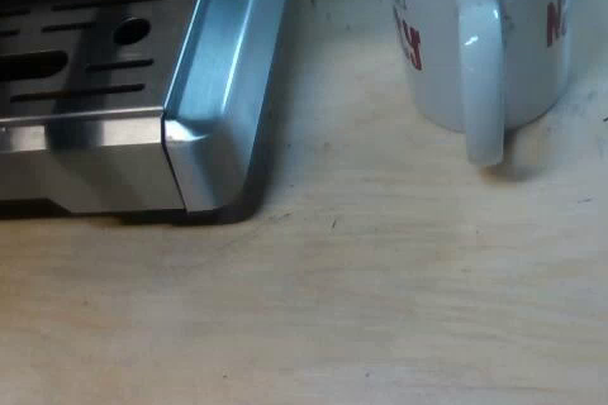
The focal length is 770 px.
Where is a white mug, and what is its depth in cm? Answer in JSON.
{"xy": [497, 46], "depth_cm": 29.7}
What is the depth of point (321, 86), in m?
0.410
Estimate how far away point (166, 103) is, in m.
0.330
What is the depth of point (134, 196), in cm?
35.3
